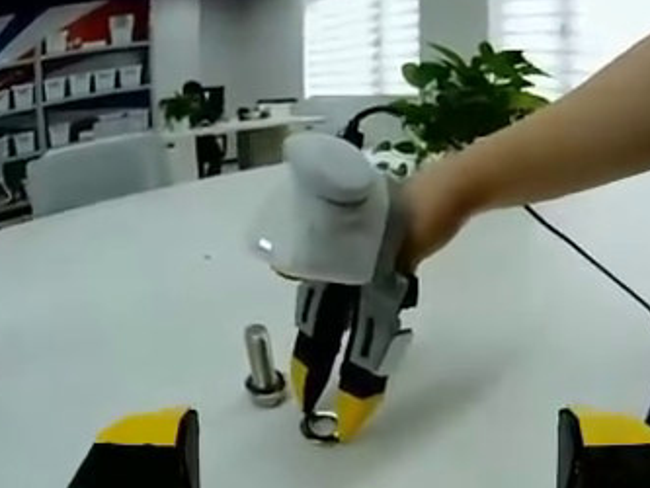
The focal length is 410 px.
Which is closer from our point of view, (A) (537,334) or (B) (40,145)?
(A) (537,334)

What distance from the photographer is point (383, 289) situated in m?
0.242

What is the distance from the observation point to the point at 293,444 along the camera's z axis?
280 mm

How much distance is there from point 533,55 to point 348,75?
1.843 m

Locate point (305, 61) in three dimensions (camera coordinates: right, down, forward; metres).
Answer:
(-0.229, -1.870, 3.964)

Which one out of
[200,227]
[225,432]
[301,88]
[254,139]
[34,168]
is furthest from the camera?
[301,88]

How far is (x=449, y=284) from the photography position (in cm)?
50.9

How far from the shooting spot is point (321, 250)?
8.07 inches

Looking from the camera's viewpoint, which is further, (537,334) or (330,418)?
(537,334)

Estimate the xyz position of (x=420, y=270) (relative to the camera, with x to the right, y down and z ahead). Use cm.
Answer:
(13.0, 3.6, 55.2)

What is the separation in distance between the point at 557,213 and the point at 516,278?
1.151 feet

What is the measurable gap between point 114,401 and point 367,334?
9.54 inches

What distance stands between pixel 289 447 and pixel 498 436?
0.156 meters

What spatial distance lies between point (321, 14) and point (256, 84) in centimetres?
143.9

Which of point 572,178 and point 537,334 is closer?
point 572,178

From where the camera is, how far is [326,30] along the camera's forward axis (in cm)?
363.1

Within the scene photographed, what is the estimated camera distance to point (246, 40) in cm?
484.7

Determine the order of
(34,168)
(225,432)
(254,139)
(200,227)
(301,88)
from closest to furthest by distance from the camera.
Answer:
(225,432) < (200,227) < (34,168) < (254,139) < (301,88)

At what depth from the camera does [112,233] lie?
76.0 centimetres

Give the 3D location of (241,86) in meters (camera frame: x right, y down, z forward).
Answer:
(-1.130, -2.041, 5.076)

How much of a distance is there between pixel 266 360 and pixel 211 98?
3.525 m

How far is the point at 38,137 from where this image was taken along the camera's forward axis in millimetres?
3388

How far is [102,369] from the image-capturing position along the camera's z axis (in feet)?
1.177
